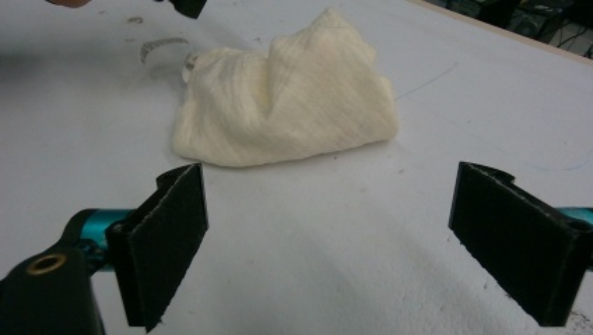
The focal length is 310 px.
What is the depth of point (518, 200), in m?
0.073
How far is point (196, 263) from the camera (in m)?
0.152
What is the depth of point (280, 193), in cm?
18.4
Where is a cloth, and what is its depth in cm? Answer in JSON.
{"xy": [287, 98], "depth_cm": 17.9}
